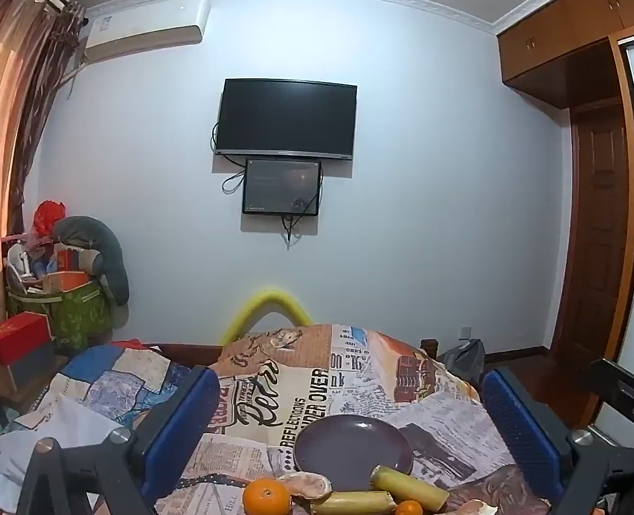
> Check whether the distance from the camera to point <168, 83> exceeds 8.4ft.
No.
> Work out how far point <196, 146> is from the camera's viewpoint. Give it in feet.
5.2ft or so.
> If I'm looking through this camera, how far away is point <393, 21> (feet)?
Point <393, 21> sits about 5.2ft away.
